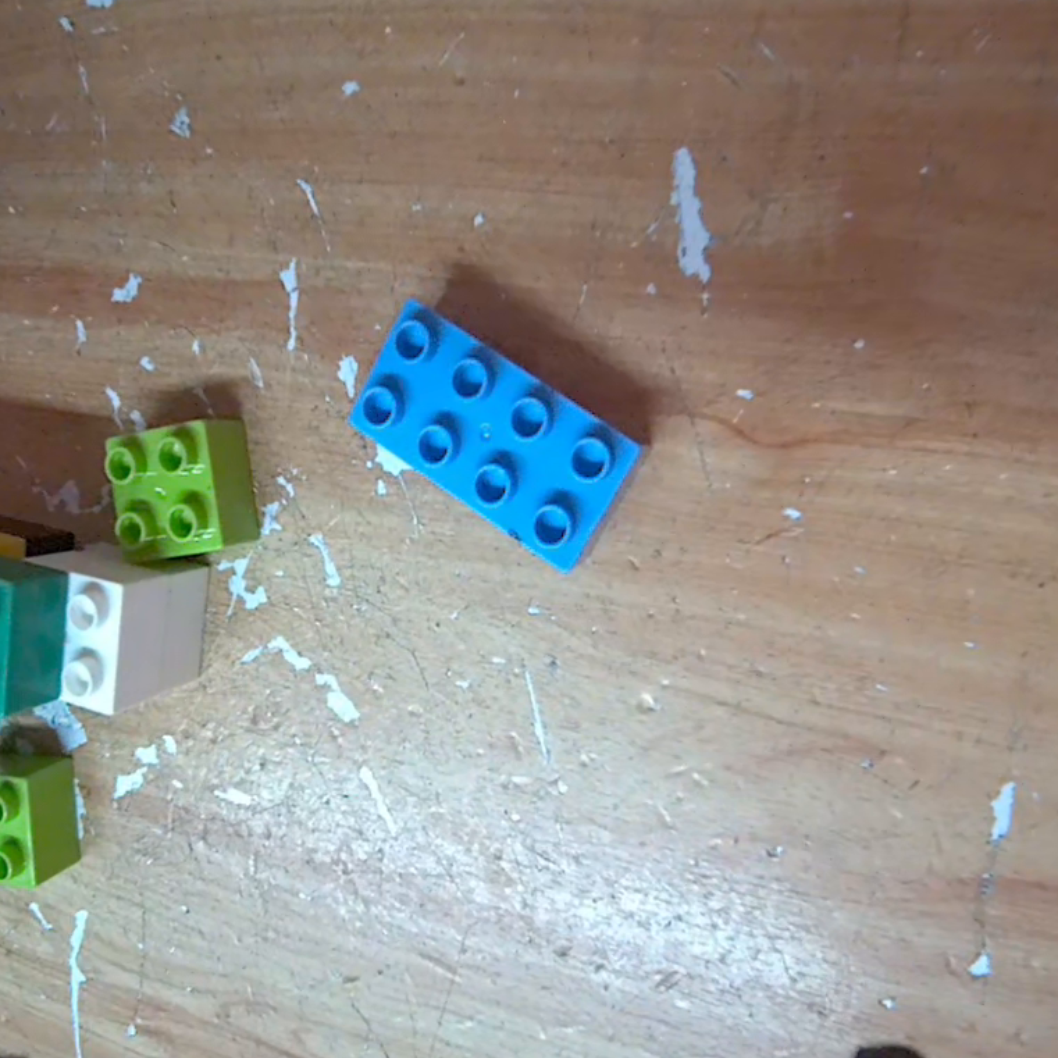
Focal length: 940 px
1. How far does the blue brick extend at its longest in millimetres?
I make the blue brick about 63 millimetres.
2. camera to the blue brick distance pls
Measure in millimetres.
Roughly 215 millimetres.
3. Is the blue brick small enough across to fit a 77 millimetres opening? Reply YES or NO.
YES
